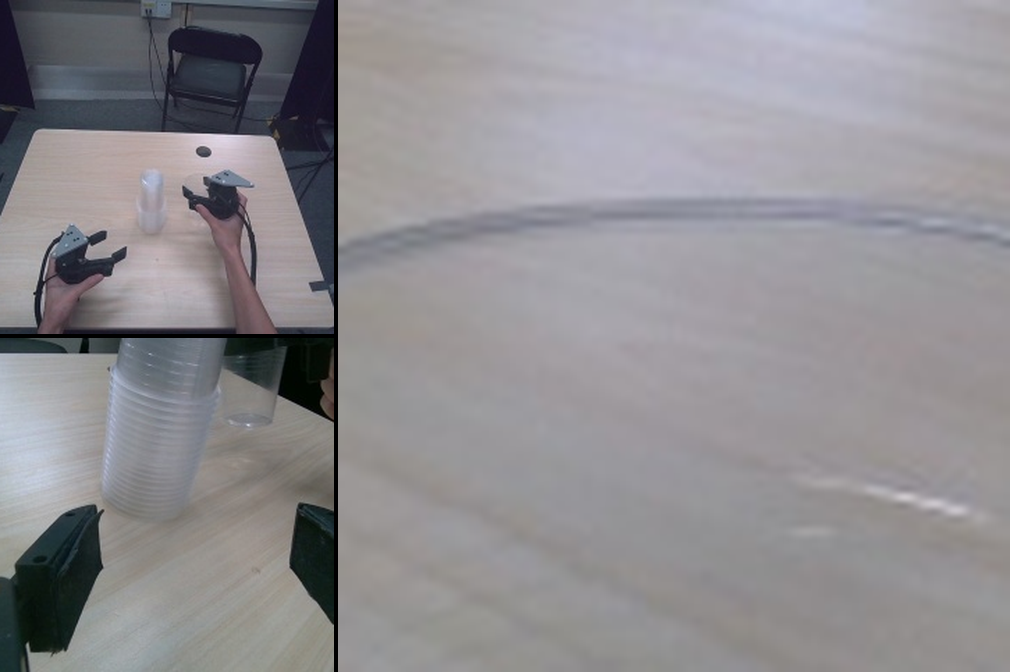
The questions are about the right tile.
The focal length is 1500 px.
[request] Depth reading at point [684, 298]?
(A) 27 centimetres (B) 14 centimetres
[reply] B
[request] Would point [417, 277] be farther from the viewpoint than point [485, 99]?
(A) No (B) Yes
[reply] A
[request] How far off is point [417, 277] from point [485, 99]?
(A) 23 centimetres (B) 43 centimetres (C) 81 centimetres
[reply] A
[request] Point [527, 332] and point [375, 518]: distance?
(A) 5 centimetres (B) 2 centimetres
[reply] B
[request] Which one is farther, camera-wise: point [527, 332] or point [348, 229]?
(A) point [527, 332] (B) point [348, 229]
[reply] B
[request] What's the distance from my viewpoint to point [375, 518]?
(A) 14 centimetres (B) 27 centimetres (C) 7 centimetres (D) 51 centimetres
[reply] A
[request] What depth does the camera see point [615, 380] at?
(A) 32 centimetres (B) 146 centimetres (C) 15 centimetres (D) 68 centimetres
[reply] C
